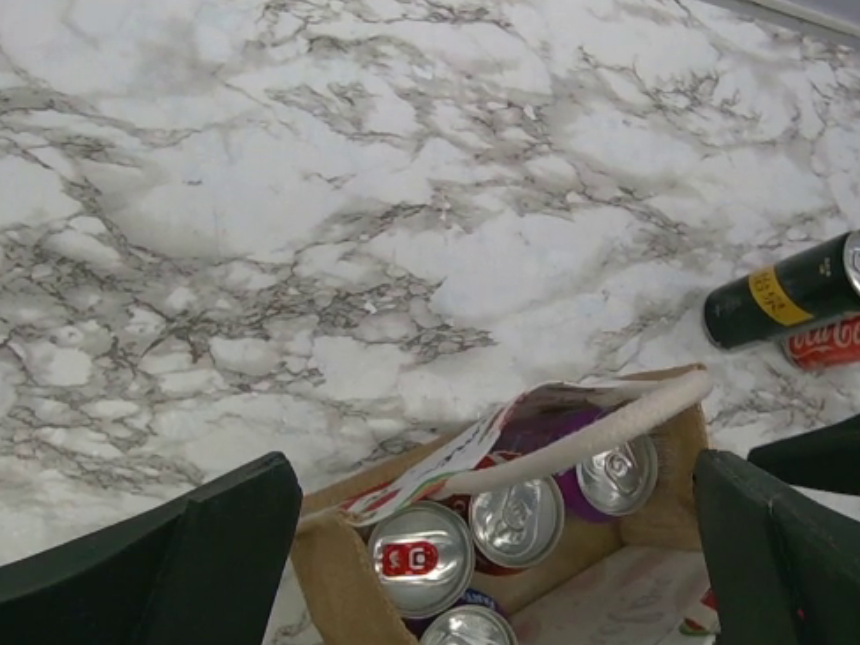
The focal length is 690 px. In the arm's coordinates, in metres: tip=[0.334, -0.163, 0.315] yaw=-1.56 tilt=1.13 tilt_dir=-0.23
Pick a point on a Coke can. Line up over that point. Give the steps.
Coke can: at (422, 550)
Where the gripper would land: (286, 499)
Offset right in the image: about 0.041 m
Offset up in the image: about -0.025 m
Image right, in the arm's axes = (cos(yaw), sin(yaw)) = (cos(-1.56), sin(-1.56)) = (0.011, -1.000)
Image up, in the arm's axes = (-sin(yaw), cos(yaw)) = (1.000, 0.011)
Move = offset right * image right + offset up * image up = 0.041 * (0.011, -1.000) + (-0.025) * (1.000, 0.011) = (-0.025, -0.041) m
Target = tip + move = (0.334, -0.163) + (-0.025, -0.041) = (0.309, -0.204) m
Distance to move = sqrt((-0.025)^2 + (-0.041)^2) = 0.048 m
Lined up already (within 0.02 m)? 0.048 >= 0.02, so no
